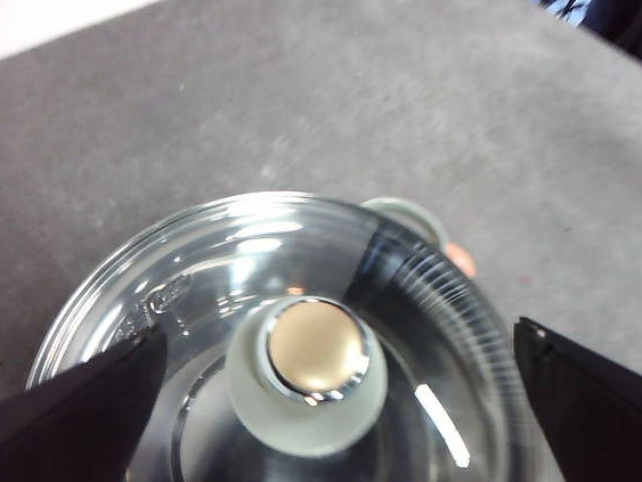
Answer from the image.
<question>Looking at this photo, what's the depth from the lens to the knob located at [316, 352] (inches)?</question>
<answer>8.3</answer>
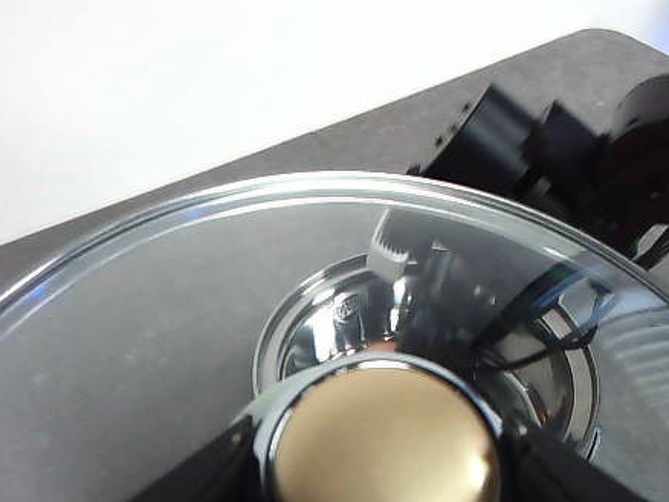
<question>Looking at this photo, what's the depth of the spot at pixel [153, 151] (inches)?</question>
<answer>33.0</answer>
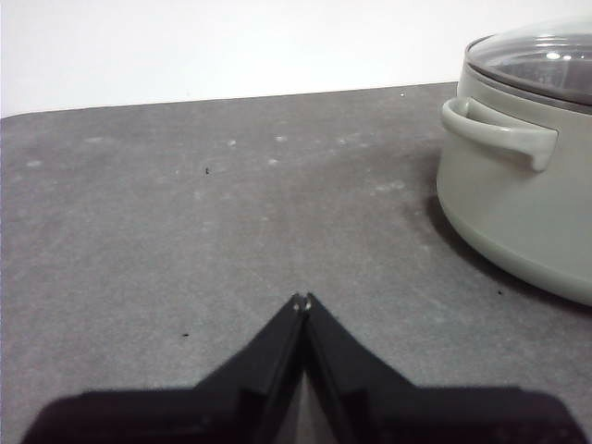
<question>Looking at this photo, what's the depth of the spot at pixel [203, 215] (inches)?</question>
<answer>15.8</answer>
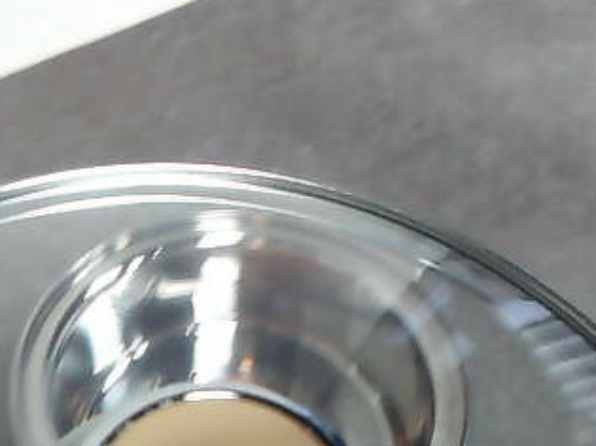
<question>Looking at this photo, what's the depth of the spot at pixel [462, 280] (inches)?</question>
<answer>8.9</answer>
